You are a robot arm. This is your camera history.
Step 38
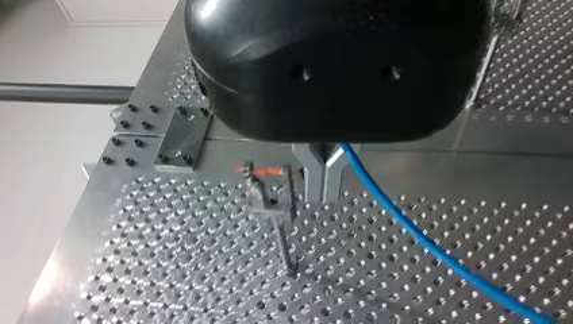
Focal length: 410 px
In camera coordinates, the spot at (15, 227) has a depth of 135.1 cm.
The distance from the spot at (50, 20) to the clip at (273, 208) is 215.4 cm.
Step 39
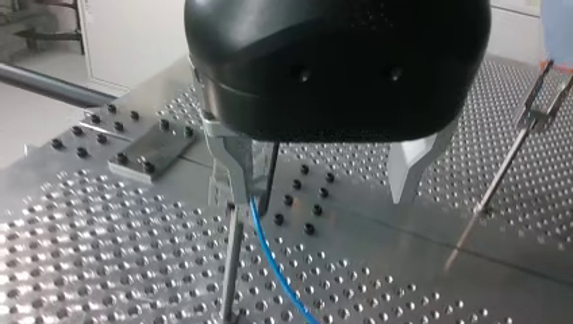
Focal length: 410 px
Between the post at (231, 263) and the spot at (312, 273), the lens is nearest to the post at (231, 263).
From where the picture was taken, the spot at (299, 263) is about 34.7 cm away.
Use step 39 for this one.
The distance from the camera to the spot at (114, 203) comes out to 36.9 cm.
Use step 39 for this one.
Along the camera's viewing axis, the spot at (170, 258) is 33.1 cm out.
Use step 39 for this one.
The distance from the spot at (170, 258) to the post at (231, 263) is 9.4 cm.
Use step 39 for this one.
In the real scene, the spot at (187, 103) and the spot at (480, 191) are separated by 37.9 cm, point to point.
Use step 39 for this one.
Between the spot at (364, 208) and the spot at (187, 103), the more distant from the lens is the spot at (187, 103).
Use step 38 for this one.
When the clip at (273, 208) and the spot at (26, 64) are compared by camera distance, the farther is the spot at (26, 64).
